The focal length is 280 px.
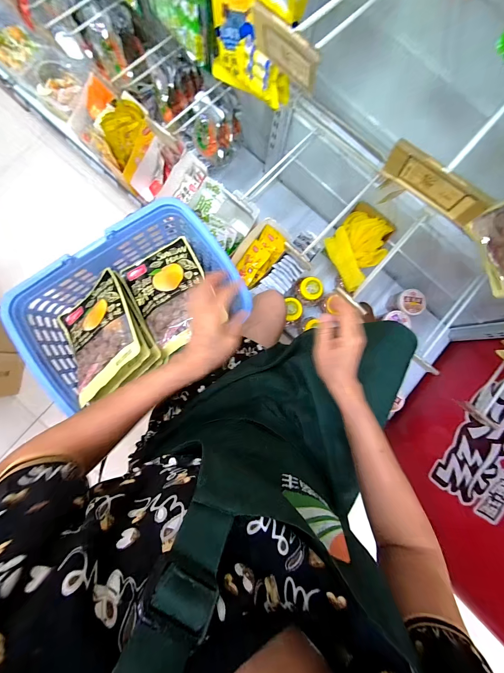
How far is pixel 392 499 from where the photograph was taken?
1.261 feet

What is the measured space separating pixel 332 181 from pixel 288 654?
3.449 ft

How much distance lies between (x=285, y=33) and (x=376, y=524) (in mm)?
575

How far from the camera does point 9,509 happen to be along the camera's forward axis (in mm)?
208

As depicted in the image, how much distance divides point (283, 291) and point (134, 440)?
23.36 inches

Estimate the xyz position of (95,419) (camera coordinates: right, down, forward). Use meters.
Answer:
(-0.189, 0.098, 0.340)

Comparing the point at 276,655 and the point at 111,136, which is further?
the point at 111,136

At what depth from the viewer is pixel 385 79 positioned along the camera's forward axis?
55.1 cm

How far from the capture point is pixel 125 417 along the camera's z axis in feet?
1.169

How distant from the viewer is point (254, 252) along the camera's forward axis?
0.957 m

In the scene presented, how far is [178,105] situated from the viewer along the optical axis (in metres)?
0.746

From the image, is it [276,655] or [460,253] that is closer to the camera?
[276,655]

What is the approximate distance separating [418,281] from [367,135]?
1.927ft

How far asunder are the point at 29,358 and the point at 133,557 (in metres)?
0.459

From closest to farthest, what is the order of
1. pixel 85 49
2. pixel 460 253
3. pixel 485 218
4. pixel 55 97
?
pixel 485 218 → pixel 460 253 → pixel 85 49 → pixel 55 97

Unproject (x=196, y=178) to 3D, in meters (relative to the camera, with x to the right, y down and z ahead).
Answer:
(-0.191, -0.542, 0.939)

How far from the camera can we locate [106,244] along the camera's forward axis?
0.527 meters

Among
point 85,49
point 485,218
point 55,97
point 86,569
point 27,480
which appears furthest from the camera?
point 55,97

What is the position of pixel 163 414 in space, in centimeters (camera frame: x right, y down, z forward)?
(-17.5, 15.3, 55.9)

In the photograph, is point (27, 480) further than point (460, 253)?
No

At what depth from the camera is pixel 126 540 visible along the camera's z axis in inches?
7.27

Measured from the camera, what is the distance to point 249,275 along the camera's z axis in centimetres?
97.9

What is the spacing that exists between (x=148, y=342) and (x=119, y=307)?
90mm
